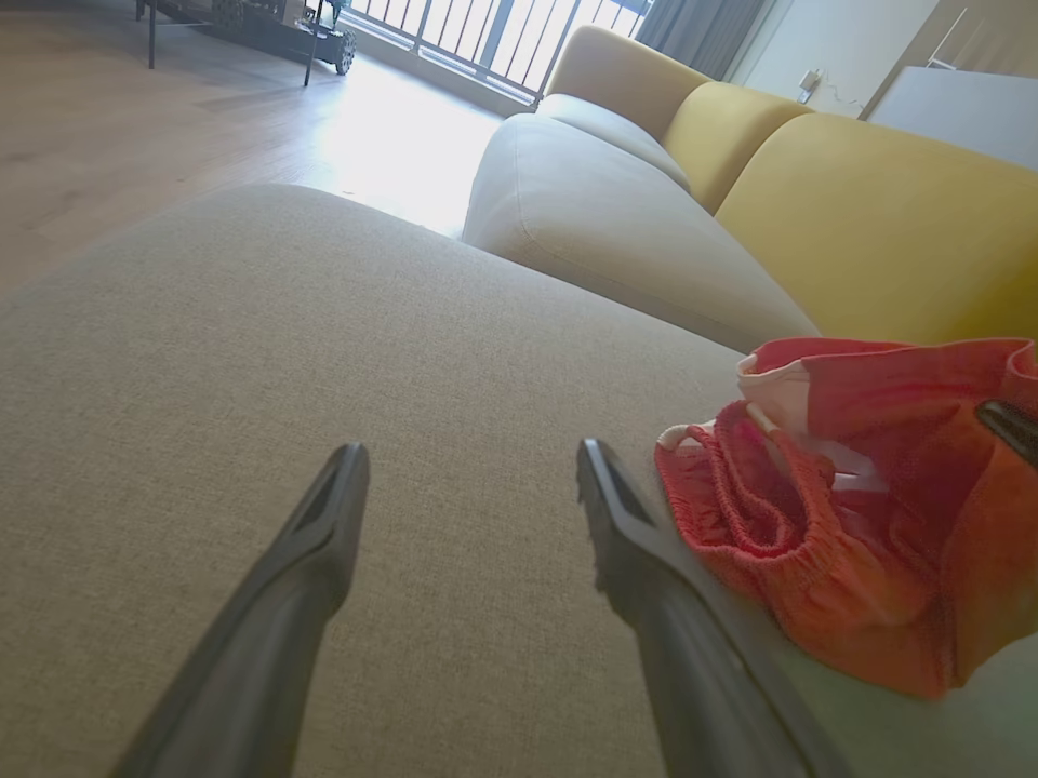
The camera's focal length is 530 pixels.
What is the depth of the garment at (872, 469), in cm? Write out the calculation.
Real size ≈ 14.9 cm
Edge pixels: (844, 671), (891, 343)
Size in the image = √((891 − 844)² + (671 − 343)²) = 331 px
Distance from the camera = focal length × real size / size in the image = 530 × 14.9 / 331 = 23.9 cm
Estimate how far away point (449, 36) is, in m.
3.55
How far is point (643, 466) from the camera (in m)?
0.29
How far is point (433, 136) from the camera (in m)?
2.39
